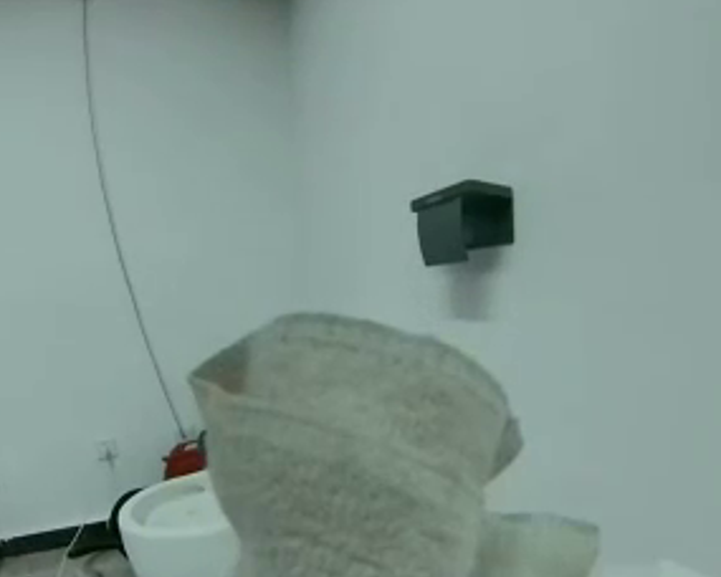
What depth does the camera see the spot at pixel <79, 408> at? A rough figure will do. 132cm
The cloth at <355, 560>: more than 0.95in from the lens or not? yes
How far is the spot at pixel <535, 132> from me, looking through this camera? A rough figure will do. 65cm
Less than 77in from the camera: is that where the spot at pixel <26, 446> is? yes
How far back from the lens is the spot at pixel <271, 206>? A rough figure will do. 175cm
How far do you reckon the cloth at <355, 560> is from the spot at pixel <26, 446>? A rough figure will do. 188cm
